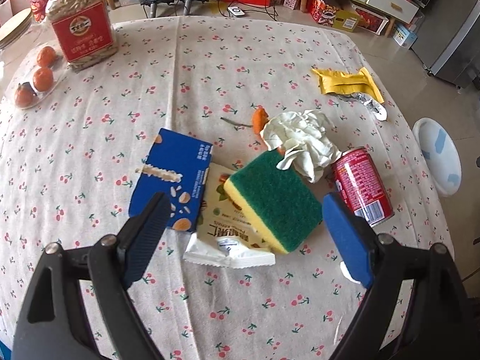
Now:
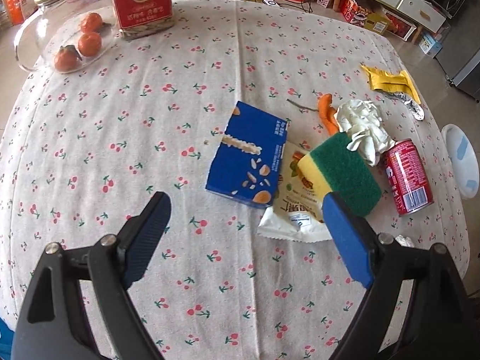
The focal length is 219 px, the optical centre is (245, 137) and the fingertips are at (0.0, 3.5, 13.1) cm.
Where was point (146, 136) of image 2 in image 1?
[88, 167]
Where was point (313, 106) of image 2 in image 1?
[249, 121]
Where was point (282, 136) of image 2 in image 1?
[206, 160]
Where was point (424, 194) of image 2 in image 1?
[380, 209]
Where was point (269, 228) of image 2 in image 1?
[195, 254]
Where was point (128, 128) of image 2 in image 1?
[73, 160]
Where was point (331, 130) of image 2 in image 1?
[265, 147]
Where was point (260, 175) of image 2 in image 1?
[179, 202]
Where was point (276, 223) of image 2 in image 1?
[202, 249]
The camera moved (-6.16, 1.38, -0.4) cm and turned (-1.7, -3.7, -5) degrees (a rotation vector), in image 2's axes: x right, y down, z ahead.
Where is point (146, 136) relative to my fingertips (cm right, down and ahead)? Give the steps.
Match in image 1: (88, 167)
Lens distortion: too large to triangulate
Estimated depth ~ 21.0 cm
Right of the camera ~ -10.2 cm
Down from the camera ~ -0.1 cm
Offset = (right, down, depth) - fingertips = (-10.2, -0.1, 21.0) - (0.0, 3.5, 13.1) = (-10.2, -3.6, 7.9) cm
Between the fingers? no
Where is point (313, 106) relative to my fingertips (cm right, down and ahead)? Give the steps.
Match in image 1: (249, 121)
Lens distortion: small
With the camera's turn undone = (249, 121) rotated by (1.7, 3.7, 5) degrees = (265, 115)
Disparity in x = 265 - 313 = -48 px
Pixels from centre = 265 - 245 = 20 px
Depth = (focal length * move right - pixels from centre * move ahead) / disparity = (219 * (-6.16) - 20 * (-0.4)) / (-48) = (-1349.04 - (-8)) / (-48) = -1341.04 / (-48) = 27.9 cm
Right of the camera ~ 9.1 cm
Down from the camera ~ -4.1 cm
Offset = (right, down, depth) - fingertips = (9.1, -4.1, 27.9) - (0.0, 3.5, 13.1) = (9.1, -7.6, 14.8) cm
Between the fingers? no
